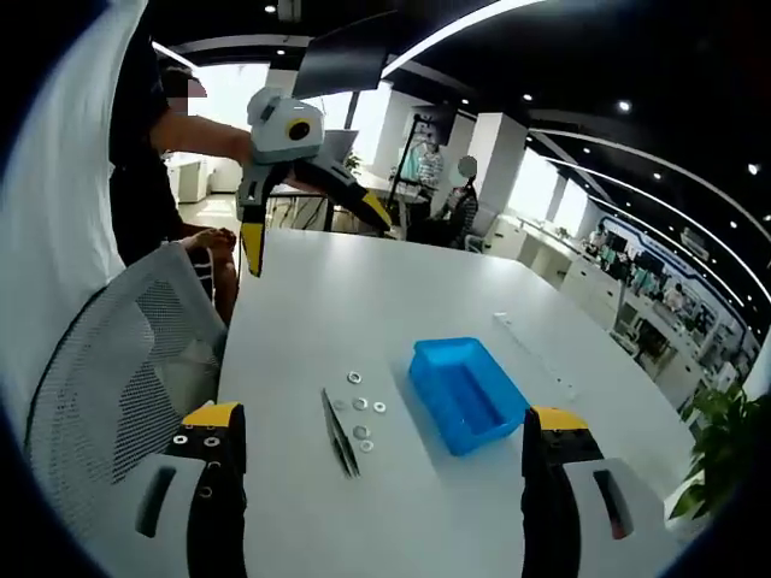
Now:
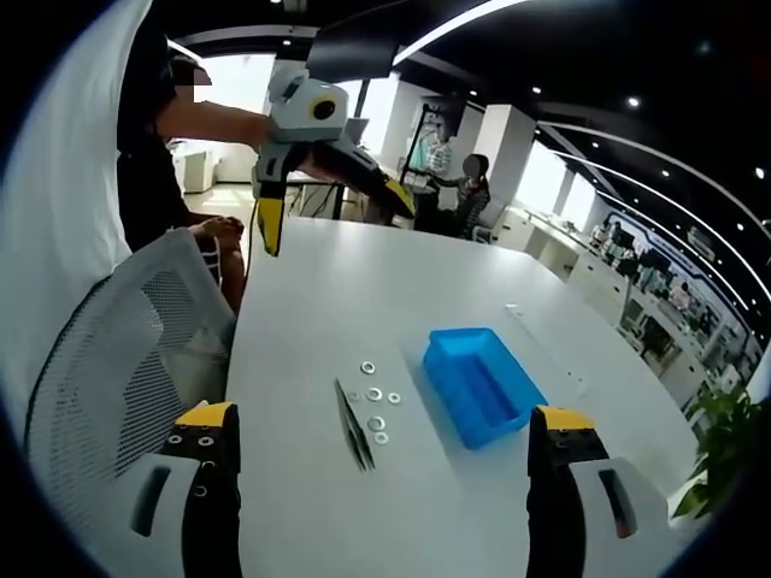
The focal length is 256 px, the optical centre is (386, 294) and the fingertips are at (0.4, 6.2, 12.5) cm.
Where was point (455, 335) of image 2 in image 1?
[441, 345]
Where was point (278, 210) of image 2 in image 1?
[259, 233]
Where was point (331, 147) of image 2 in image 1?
[311, 164]
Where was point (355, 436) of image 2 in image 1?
[340, 444]
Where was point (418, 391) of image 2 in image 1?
[404, 400]
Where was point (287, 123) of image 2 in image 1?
[265, 145]
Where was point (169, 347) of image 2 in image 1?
[162, 357]
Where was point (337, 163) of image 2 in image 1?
[319, 178]
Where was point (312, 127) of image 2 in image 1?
[289, 147]
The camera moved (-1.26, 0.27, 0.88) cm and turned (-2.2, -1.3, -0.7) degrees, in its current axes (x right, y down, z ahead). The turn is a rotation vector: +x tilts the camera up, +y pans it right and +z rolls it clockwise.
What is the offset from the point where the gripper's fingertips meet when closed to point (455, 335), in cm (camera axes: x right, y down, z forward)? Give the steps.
Same point in image 1: (441, 345)
Lens distortion: small
Without the rotation = (441, 345) rotated by (2.2, 1.3, 0.7) degrees = (446, 336)
Parallax in x = 446 - 455 = -9 px, too small to triangulate
Depth by eye ≈ 36.4 cm
Right of the camera ≈ 10.3 cm
Down from the camera ≈ 6.0 cm
From the fingertips = (right, down, depth) - fingertips = (10.3, 6.0, 36.4) - (0.4, 6.2, 12.5) = (9.9, -0.2, 23.9) cm
Between the fingers? no
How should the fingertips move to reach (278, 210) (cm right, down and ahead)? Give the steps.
Same point in image 1: (259, 233)
Lens distortion: significant, but it mostly cancels in the depth
Without the rotation = (259, 233) rotated by (2.2, 1.3, 0.7) degrees = (266, 222)
Parallax in x = 266 - 278 = -12 px
Pixels from centre = 266 - 386 = -120 px
Depth = (focal length * move right - pixels from centre * move ahead) / parallax = (256 * (-1.26) - (-120) * 0.88) / (-12) = (-322.56 - (-105.6)) / (-12) = -216.96 / (-12) = 18.1 cm
Right of the camera ≈ -8.5 cm
Down from the camera ≈ -6.7 cm
From the fingertips = (right, down, depth) - fingertips = (-8.5, -6.7, 18.1) - (0.4, 6.2, 12.5) = (-8.9, -12.9, 5.6) cm
Between the fingers? no
